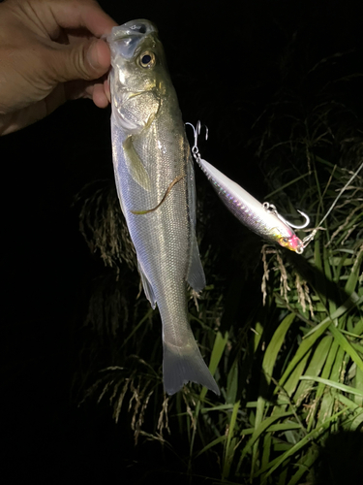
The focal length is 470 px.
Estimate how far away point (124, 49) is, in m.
0.345
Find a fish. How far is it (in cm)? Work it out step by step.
Pixel: (156, 191)
Edges: (130, 22), (185, 383)
Size in the image = sqrt((185 - 130)^2 + (383 - 22)^2) = 365 px
Physical size: about 26.1 cm
Distance = focal length * physical size / size in the image = 470 * 26.1 / 365 = 33.6 cm
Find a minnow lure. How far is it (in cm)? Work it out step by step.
Pixel: (251, 206)
Edges: (186, 123), (302, 252)
Size in the image = sqrt((302 - 186)^2 + (252 - 123)^2) = 173 px
Physical size: about 10.6 cm
Distance = focal length * physical size / size in the image = 470 * 10.6 / 173 = 28.8 cm
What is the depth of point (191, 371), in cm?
35.3
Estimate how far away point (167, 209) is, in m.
0.332
